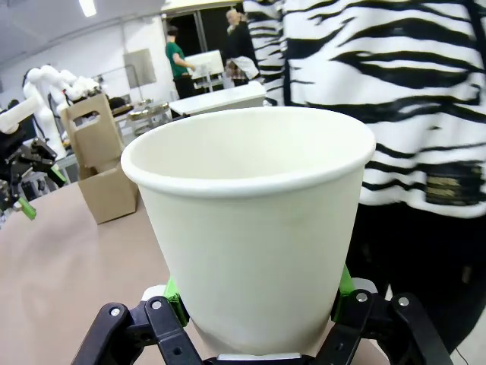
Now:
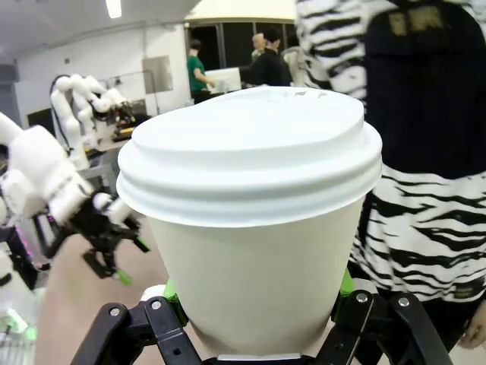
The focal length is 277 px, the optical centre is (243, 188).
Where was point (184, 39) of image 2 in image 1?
[163, 30]
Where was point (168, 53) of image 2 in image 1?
[148, 46]
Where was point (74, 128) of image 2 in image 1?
[48, 118]
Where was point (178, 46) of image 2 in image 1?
[157, 37]
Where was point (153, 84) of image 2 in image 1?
[135, 78]
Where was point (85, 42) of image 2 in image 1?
[64, 45]
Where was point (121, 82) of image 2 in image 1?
[104, 80]
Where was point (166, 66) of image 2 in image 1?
[147, 59]
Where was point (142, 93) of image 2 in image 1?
[126, 88]
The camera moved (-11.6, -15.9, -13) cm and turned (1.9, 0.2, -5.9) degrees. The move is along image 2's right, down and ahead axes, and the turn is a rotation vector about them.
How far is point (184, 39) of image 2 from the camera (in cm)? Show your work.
Match in image 1: (163, 30)
Lens distortion: too large to triangulate
Depth ≈ 580.5 cm
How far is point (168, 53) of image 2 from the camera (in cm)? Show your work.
Match in image 1: (148, 46)
Lens distortion: too large to triangulate
Depth ≈ 577.2 cm
